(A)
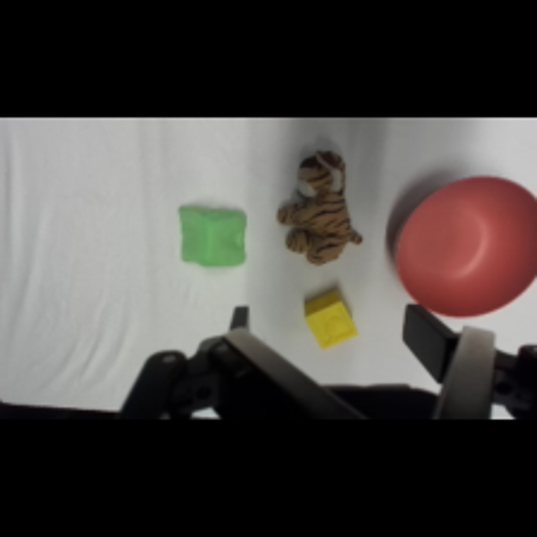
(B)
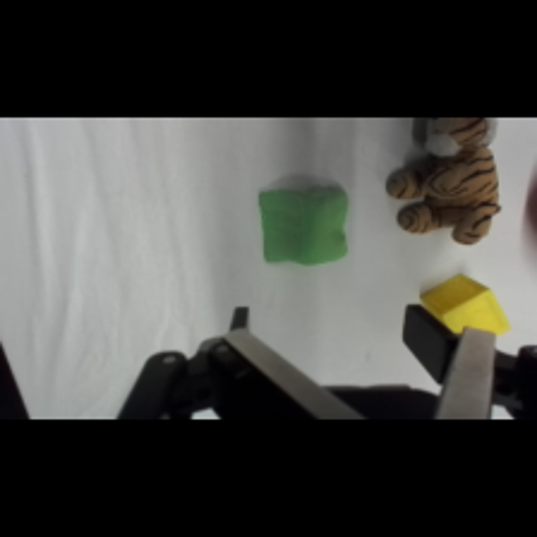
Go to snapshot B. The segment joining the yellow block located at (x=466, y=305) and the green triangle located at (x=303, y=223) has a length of 19 cm.
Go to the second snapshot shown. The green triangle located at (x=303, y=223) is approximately 9 cm in width.
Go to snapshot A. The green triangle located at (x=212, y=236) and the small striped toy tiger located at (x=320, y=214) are 14 cm apart.
